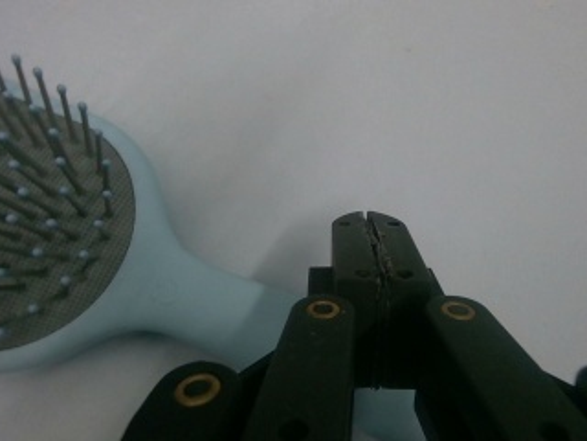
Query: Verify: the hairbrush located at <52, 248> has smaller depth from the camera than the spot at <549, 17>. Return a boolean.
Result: True
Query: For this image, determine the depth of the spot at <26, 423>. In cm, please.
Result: Approx. 11.1 centimetres
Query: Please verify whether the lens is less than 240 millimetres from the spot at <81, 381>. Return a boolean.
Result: True
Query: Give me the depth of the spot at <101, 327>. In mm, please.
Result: Approx. 110 millimetres
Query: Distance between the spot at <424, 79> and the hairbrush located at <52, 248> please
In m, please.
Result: Approx. 0.132 metres
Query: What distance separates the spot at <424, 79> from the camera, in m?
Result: Approx. 0.149 metres
